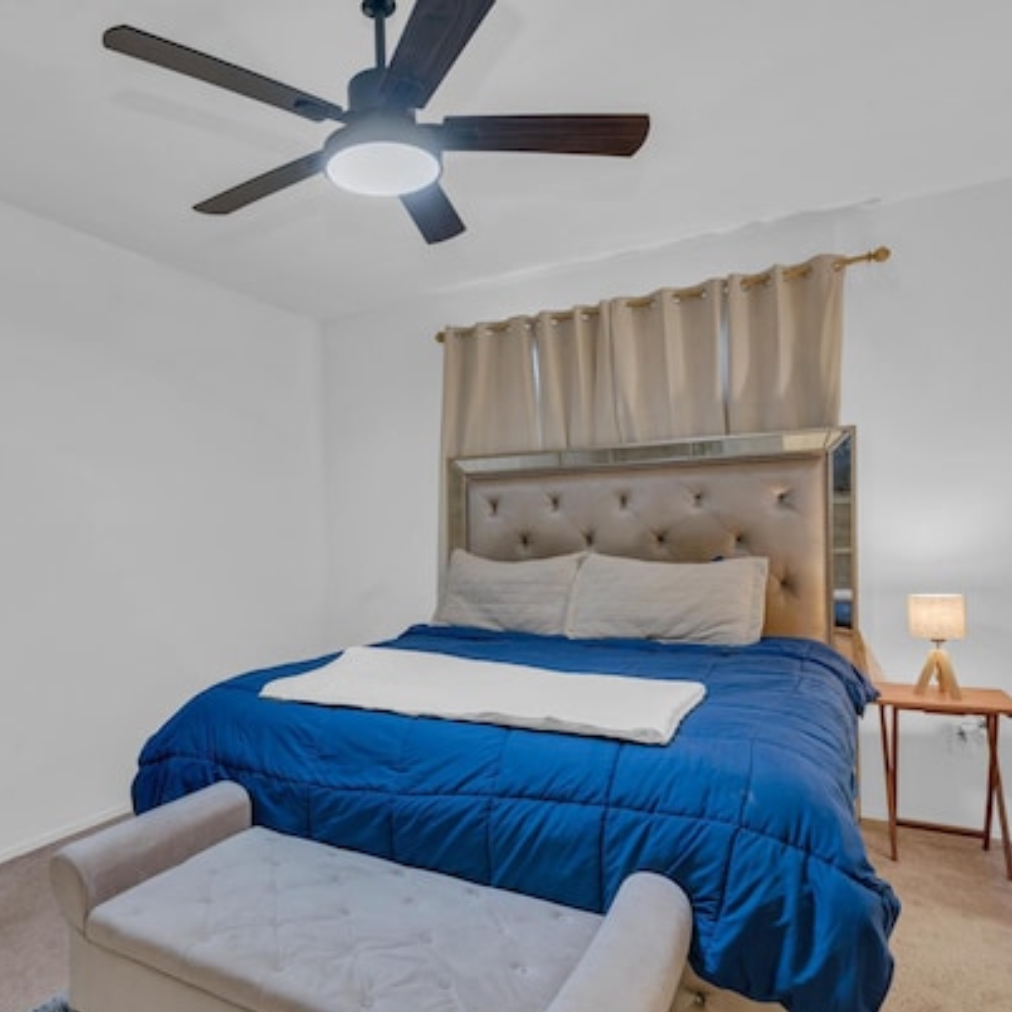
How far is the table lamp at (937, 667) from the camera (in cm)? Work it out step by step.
Opposite edges: (952, 593), (952, 697)
Actual size ≈ 36.1 cm
Apparent size = 697 - 593 = 104 px
Focal length ≈ 720 px
Depth = focal length * actual size / apparent size = 720 * 36.1 / 104 = 249.9 cm
